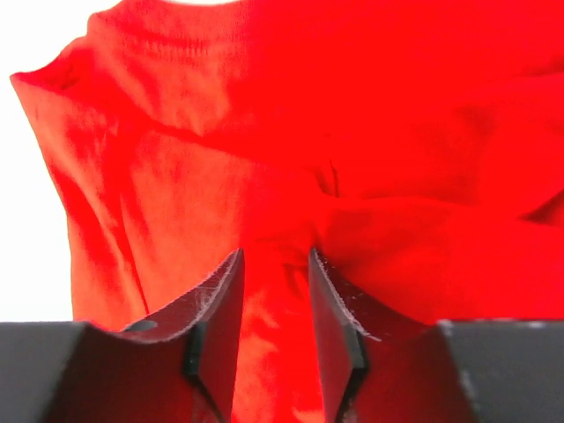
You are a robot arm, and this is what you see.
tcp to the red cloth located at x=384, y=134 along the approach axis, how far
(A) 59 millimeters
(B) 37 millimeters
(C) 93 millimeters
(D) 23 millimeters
(D) 23 millimeters
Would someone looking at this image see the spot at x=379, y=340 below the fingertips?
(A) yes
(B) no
(A) yes
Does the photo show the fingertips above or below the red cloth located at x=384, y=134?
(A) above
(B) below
(B) below
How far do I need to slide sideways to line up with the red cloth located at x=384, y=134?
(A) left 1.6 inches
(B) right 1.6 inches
(B) right 1.6 inches
